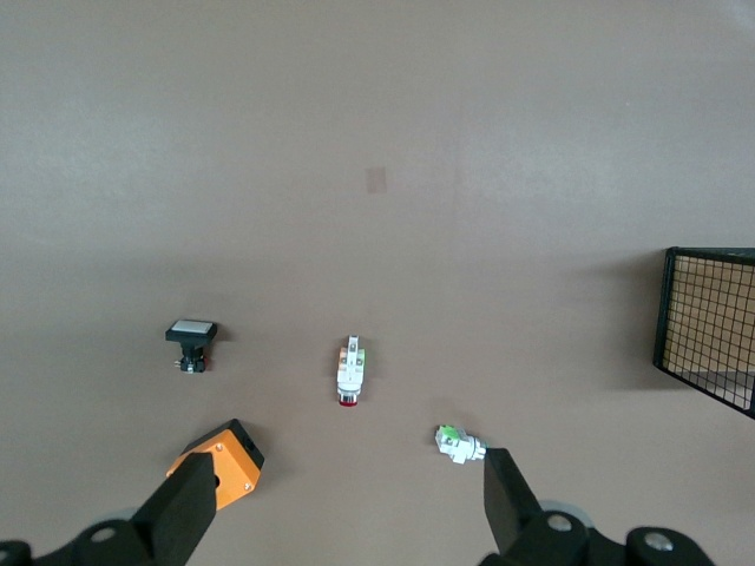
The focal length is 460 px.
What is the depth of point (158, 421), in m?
0.58
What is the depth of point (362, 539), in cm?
62.0
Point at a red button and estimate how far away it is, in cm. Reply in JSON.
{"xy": [350, 372], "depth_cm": 53.9}
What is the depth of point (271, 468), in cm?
59.5
